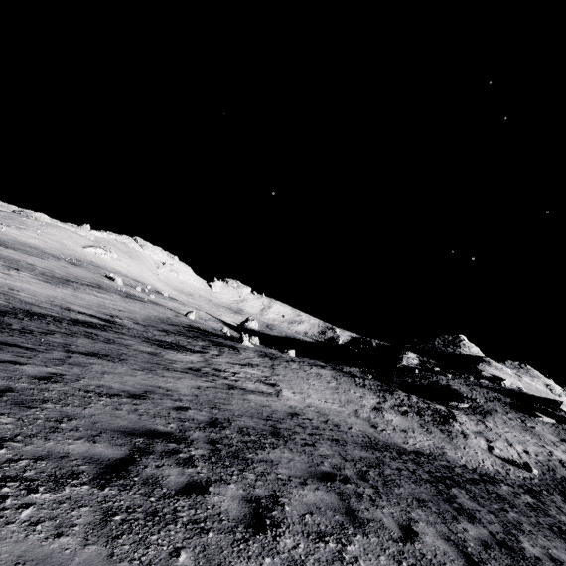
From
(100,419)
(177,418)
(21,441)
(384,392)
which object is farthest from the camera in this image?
(384,392)

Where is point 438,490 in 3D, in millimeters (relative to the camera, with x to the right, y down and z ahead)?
(4660, 6279, 9629)

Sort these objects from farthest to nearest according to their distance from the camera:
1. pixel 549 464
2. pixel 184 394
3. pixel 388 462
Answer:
pixel 549 464, pixel 388 462, pixel 184 394

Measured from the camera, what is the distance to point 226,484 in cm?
516

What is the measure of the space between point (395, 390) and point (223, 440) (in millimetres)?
26723

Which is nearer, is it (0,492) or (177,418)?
(0,492)

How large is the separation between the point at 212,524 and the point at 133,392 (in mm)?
5517

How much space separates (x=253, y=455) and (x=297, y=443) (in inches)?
106

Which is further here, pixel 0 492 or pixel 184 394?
pixel 184 394

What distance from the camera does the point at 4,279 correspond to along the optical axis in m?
20.5

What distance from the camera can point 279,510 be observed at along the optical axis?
4895mm

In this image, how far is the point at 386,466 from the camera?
10.3 metres

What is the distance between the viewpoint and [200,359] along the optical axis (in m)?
19.2

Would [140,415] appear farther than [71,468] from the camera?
Yes

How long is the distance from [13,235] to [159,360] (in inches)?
2673

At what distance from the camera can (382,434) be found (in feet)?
55.5

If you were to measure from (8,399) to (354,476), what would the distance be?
25.5 feet

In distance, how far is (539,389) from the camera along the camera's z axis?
63.8 m

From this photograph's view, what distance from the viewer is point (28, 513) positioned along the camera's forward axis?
9.82 ft

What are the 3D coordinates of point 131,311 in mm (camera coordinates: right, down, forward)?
(-15147, 2935, 30969)

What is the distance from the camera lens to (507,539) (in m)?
7.36

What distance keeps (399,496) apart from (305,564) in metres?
4.95

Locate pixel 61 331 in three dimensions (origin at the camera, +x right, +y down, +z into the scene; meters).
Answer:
(-9.34, 2.07, 12.90)
